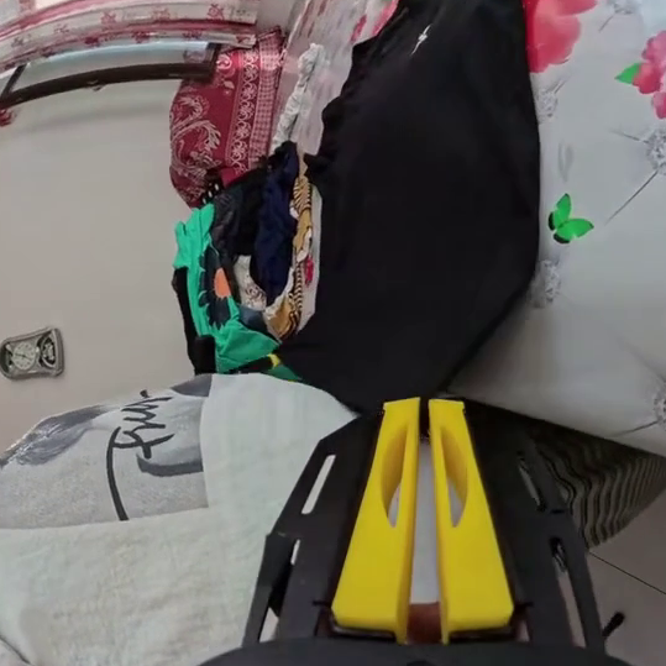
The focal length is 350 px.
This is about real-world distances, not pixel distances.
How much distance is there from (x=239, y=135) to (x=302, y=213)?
4.991 ft

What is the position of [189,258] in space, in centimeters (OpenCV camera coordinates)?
(-53.2, -28.6, 126.2)

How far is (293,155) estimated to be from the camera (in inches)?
43.62

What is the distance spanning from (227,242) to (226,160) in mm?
1034

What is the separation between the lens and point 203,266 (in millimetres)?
1245

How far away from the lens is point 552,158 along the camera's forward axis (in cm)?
21.7

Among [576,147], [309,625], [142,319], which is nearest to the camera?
[309,625]

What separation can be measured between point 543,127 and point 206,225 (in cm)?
124.8

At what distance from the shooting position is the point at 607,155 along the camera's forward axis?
0.565ft

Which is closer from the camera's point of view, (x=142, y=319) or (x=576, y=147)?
(x=576, y=147)

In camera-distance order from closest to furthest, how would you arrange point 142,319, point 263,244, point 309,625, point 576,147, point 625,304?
point 309,625 → point 625,304 → point 576,147 → point 263,244 → point 142,319

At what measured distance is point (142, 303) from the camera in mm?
2344

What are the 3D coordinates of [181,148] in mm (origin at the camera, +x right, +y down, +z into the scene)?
(-958, -1150, 1966)

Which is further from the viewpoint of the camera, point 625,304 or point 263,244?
point 263,244

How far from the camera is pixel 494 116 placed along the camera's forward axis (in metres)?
0.265

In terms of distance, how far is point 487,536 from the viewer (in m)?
0.059

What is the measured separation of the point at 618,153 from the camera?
0.538 ft

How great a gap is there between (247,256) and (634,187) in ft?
4.142

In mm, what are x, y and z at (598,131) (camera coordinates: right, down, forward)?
(169, -153, 177)

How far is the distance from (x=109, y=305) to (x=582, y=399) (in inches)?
108.01

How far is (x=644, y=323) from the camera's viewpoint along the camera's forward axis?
0.487ft

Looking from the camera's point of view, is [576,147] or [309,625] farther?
[576,147]

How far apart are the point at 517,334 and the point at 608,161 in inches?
5.83
